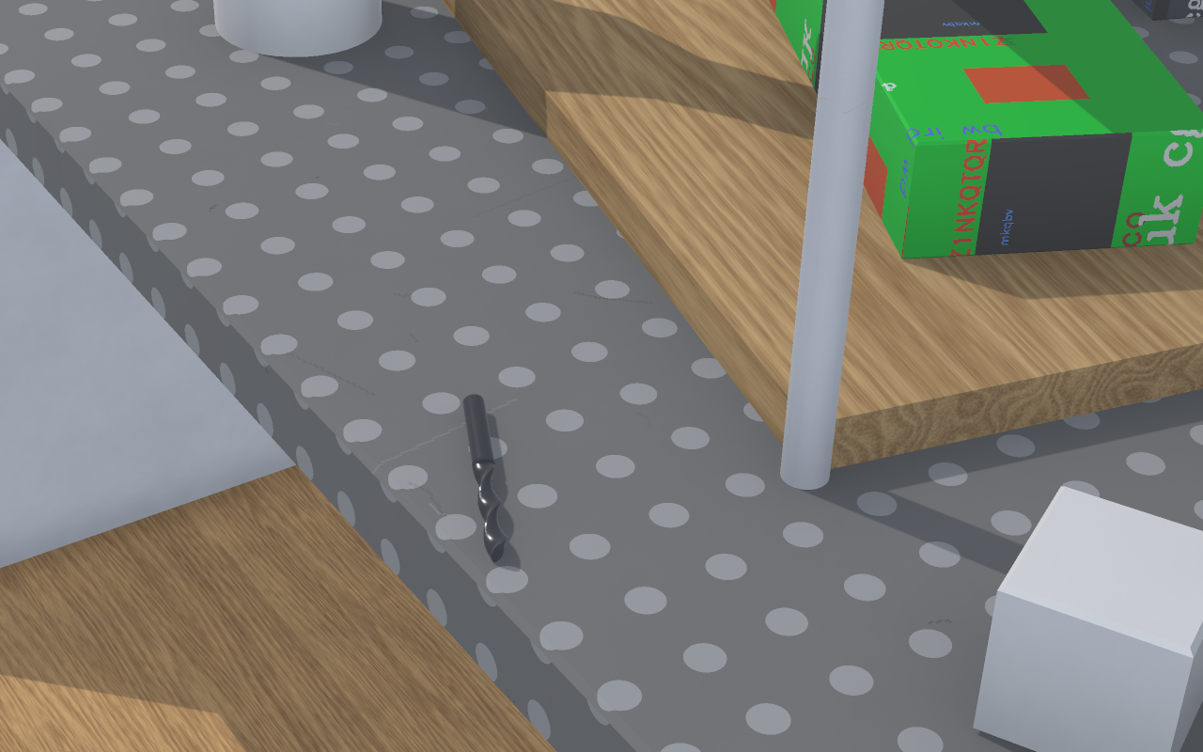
For this image, determine the depth of point <1036, 199>. Answer: 24.4in
Say the depth of point <526, 682>. Answer: 20.5in
Roughly how far is point <161, 352> from point <839, 140> in the actual scene? Answer: 44.4in
Point <726, 39> closer than point <356, 575>? (yes/no) Answer: yes
How much farther off is point <161, 352> than point <839, 140>? Answer: 41.9in
Estimate how far from the lens point <52, 295> is. Answer: 58.6in
Length of the straight line joining point <1036, 199> and point <356, 575>? Answer: 40.6in
